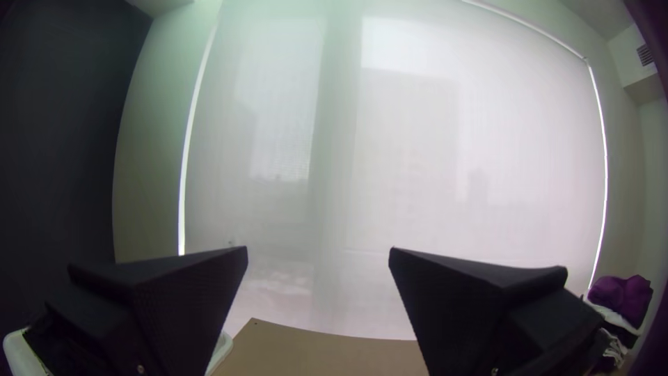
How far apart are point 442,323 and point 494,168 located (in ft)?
2.53

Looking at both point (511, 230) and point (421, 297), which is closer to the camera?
point (421, 297)

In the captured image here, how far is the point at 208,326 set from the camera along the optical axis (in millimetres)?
69

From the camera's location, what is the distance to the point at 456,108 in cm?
63.5

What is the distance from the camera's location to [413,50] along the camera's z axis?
0.65 metres

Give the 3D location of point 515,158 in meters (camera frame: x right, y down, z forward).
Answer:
(0.665, -0.115, 0.598)

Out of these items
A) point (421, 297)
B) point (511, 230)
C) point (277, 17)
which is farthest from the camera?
point (277, 17)

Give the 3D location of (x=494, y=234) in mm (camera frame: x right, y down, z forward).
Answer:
(573, 135, 615)

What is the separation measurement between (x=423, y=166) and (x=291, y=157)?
399 mm

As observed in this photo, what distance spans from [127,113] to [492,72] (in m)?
1.61

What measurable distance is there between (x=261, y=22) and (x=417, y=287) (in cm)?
99.6

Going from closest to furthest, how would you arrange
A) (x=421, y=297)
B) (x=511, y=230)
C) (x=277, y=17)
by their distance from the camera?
(x=421, y=297) → (x=511, y=230) → (x=277, y=17)

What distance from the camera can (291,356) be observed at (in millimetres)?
460

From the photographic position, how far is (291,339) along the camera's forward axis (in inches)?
20.88

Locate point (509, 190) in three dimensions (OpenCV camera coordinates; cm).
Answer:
(63.1, -0.7, 60.6)

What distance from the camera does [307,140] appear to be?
715 millimetres

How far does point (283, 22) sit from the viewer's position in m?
0.73

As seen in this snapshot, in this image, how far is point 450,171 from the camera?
0.64 meters

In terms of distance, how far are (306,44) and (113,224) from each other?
49.44 inches

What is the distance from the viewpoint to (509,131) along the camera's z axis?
60.0 centimetres

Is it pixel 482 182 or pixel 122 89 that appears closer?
pixel 482 182

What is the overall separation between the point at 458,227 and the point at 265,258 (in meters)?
0.62

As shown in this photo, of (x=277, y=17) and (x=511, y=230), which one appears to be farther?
(x=277, y=17)
